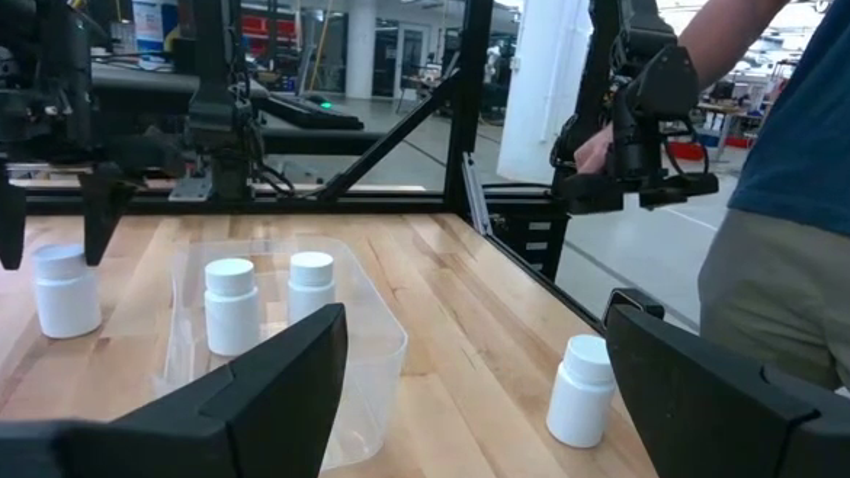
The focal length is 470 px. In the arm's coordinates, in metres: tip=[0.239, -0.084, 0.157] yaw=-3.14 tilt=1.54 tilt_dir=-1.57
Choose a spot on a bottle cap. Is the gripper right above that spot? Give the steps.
Bottle cap: at (237, 279)
Going straight down, the gripper lands: below the image
Error right in the image ~ -0.134 m
Error up in the image ~ 0.187 m
Image right, in the arm's axes = (cos(yaw), sin(yaw)) = (cos(-3.14), sin(-3.14)) = (-1.000, -0.002)
Image up, in the arm's axes = (-sin(yaw), cos(yaw)) = (0.002, -1.000)
Move = error right * image right + error up * image up = -0.134 * (-1.000, -0.002) + 0.187 * (0.002, -1.000) = (0.134, -0.187) m
New position = tip + move = (0.239, -0.084) + (0.134, -0.187) = (0.373, -0.271) m
Length of the move = sqrt(0.134**2 + (-0.187)**2) = 0.230 m
Lined up (within 0.02 m)? 0.230 >= 0.02, so no
